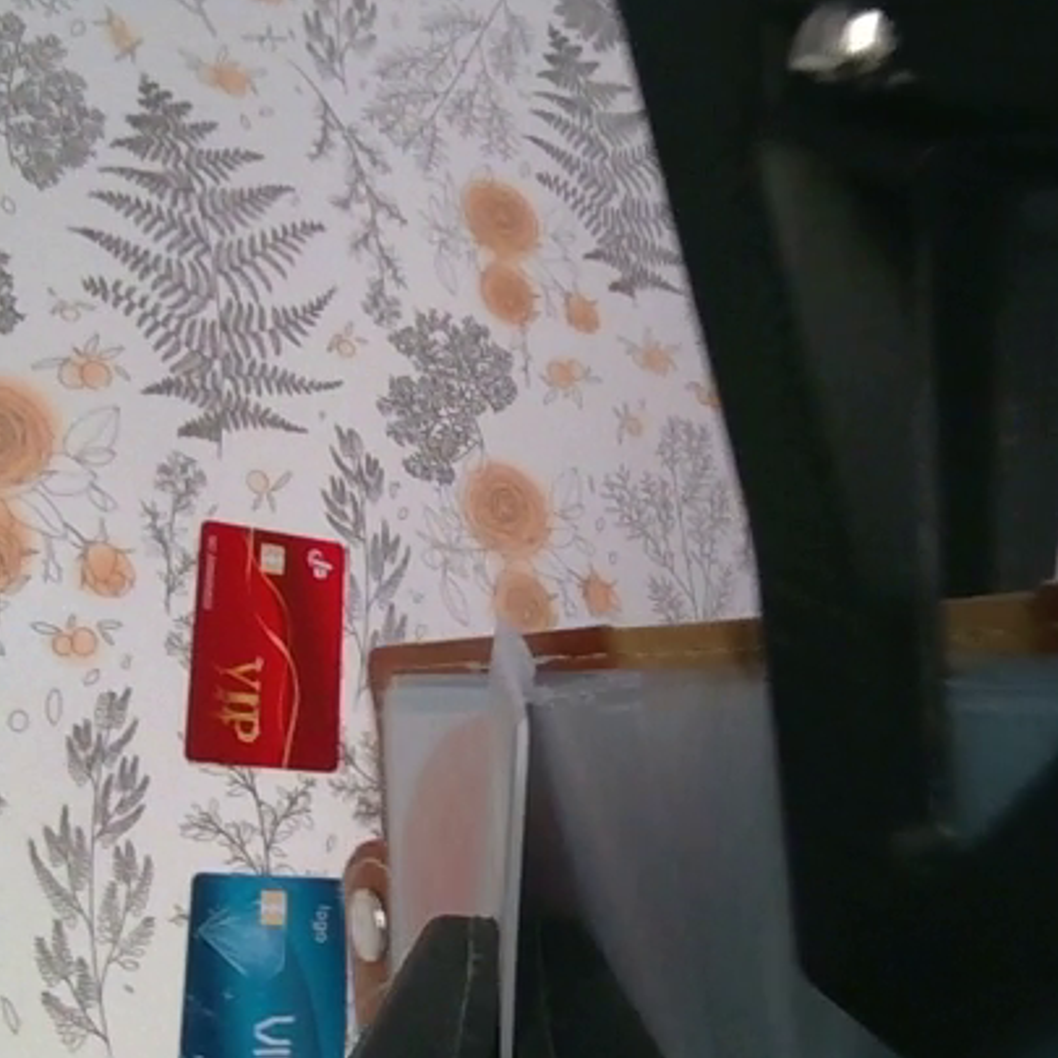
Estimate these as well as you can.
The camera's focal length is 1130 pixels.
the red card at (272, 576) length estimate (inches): 3.3
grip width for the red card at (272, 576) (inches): 2.0
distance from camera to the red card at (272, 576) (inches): 15.8
